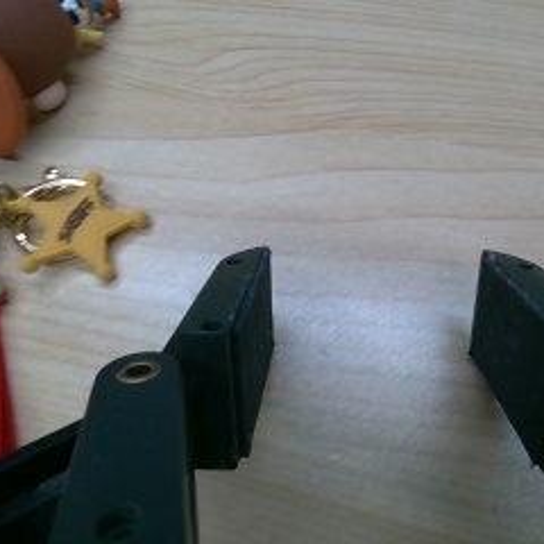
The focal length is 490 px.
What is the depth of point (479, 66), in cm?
15.7
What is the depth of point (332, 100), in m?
0.147
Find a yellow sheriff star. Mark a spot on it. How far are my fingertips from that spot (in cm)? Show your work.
Where the fingertips would meet: at (373, 300), depth ≈ 11.2 cm
Yellow sheriff star: at (80, 221), depth ≈ 11.8 cm
Forward = object depth - fingertip depth = 11.8 - 11.2 = 0.6 cm
Right of the fingertips ≈ -7.0 cm
Down from the fingertips ≈ -1.9 cm
Straight-line distance = √(forward² + right² + down²) = √(0.6² + (-7.0)² + (-1.9)²) = 7.3 cm
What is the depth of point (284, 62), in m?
0.155
